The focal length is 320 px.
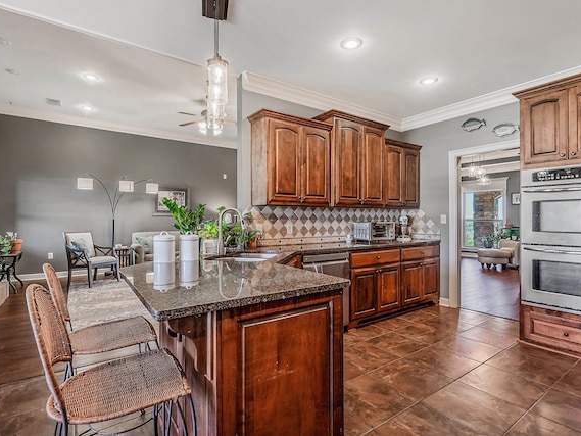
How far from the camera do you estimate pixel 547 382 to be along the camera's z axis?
90.0 inches

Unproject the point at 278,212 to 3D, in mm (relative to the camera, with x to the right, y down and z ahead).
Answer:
(-141, -61, 3806)

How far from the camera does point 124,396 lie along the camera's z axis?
108 cm

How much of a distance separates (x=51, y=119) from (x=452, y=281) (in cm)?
731

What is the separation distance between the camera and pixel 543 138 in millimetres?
2901

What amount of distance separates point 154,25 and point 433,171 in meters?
3.90

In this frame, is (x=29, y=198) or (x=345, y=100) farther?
(x=29, y=198)

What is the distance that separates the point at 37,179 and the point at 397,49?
20.9ft

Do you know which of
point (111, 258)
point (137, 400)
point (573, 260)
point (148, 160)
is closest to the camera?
point (137, 400)

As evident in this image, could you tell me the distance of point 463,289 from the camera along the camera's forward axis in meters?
5.46

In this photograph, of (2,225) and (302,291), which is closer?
(302,291)

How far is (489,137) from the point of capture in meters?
4.03

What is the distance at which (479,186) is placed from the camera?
33.3 feet

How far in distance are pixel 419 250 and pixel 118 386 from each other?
376cm

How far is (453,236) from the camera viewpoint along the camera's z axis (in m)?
4.37

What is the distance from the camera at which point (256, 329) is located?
4.08ft

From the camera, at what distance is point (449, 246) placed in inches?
173

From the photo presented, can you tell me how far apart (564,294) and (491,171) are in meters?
7.53

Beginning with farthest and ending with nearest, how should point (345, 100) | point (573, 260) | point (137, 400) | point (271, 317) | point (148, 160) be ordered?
point (148, 160) > point (345, 100) > point (573, 260) > point (271, 317) > point (137, 400)

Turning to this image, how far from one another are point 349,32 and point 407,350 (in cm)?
283

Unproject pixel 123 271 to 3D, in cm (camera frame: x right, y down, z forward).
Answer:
(-98, 31, 191)

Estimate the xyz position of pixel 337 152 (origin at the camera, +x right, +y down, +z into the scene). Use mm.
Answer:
(552, -762, 3714)

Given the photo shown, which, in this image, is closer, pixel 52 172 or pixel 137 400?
pixel 137 400
